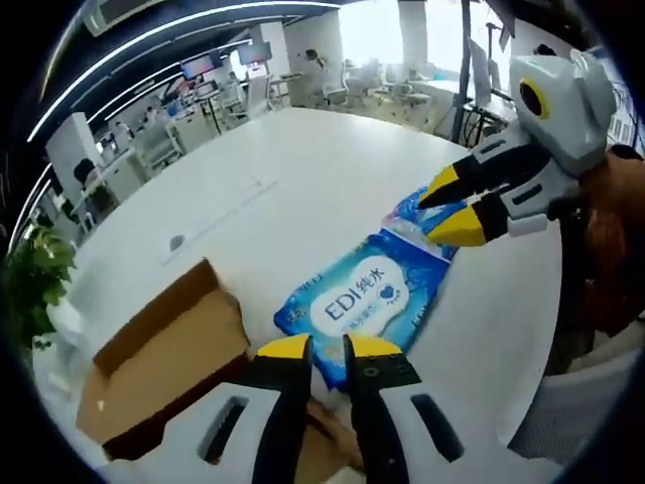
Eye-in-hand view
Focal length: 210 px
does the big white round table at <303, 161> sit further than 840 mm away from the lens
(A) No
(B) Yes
(A)

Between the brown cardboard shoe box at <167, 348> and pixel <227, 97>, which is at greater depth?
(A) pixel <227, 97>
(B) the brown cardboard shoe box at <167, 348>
(A)

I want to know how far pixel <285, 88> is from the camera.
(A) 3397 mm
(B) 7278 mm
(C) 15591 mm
(A)

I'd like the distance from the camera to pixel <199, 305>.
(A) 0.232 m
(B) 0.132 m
(A)

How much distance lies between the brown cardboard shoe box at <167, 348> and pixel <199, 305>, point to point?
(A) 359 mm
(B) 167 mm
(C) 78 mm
(C)

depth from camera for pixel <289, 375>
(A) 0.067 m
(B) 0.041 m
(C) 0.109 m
(A)

